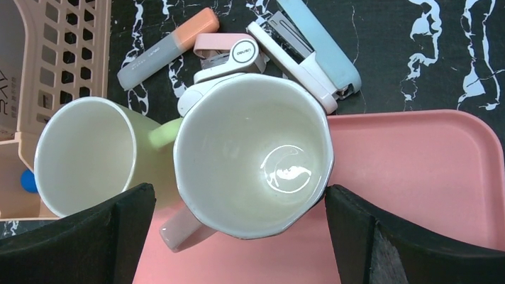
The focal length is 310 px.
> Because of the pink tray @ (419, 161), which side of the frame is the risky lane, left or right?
right
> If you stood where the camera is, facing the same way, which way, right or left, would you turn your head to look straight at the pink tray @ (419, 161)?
right
